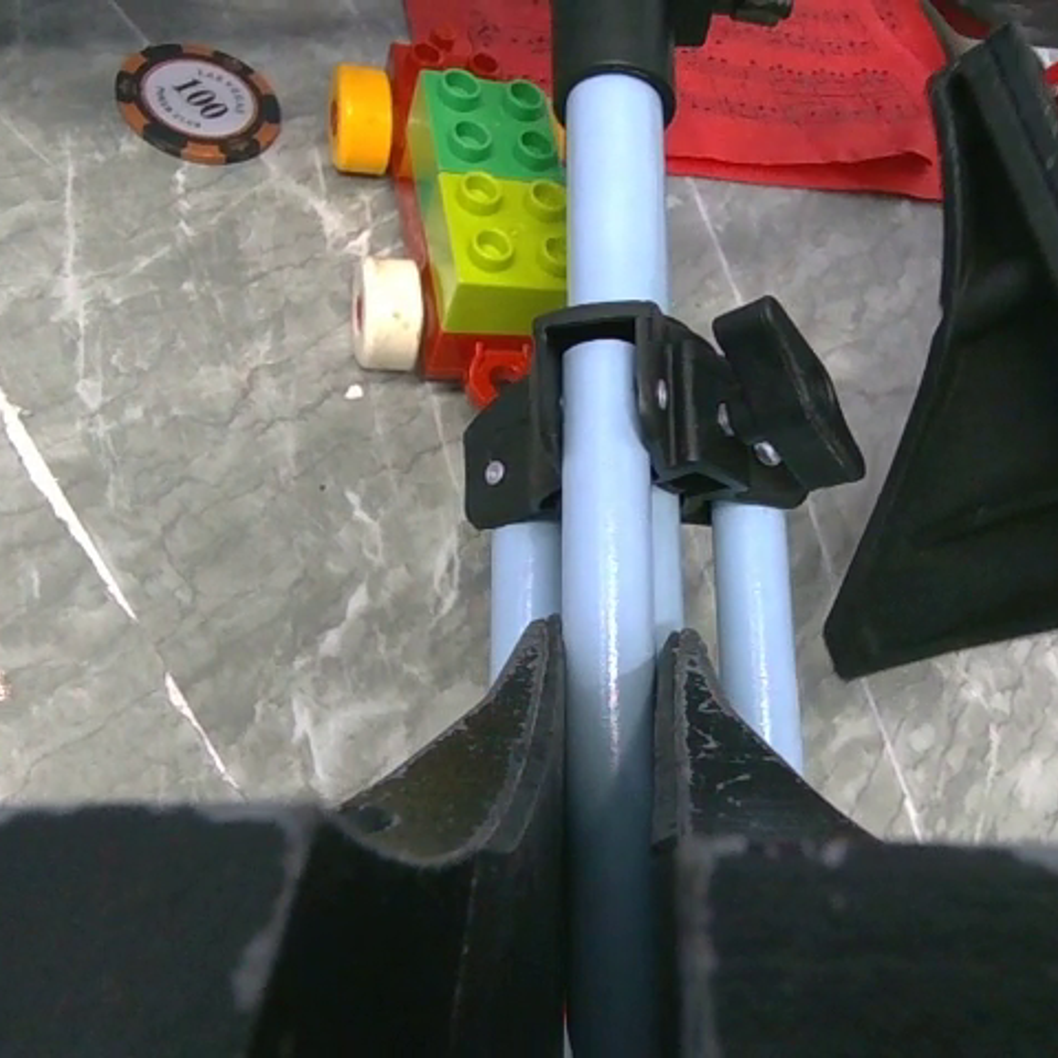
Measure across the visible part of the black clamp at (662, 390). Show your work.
Actual size ≈ 2.8 cm
Endpoints: (660, 312), (665, 488)
Size in the image = √((665 - 660)² + (488 - 312)²) = 176 px
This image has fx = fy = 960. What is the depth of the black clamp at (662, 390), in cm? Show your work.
Distance from the camera = focal length · actual size / size in the image = 960 · 2.8 / 176 = 15.3 cm
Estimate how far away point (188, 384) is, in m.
0.220
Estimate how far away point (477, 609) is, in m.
0.226
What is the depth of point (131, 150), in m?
0.240
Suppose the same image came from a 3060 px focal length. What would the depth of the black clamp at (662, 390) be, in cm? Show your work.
Distance from the camera = focal length · actual size / size in the image = 3060 · 2.8 / 176 = 48.7 cm
